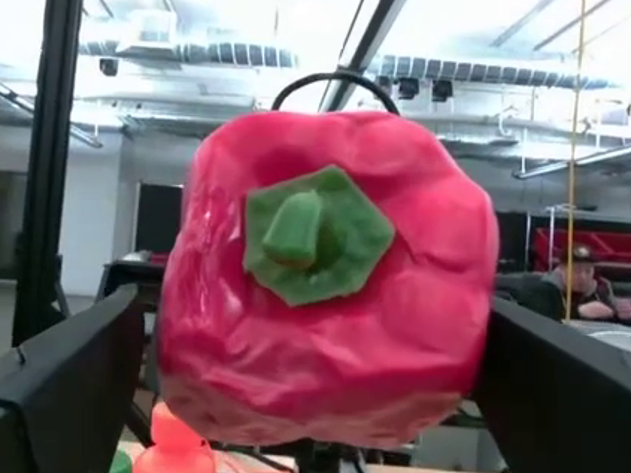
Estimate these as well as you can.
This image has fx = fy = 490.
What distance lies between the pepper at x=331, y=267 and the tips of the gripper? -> 2.7 cm
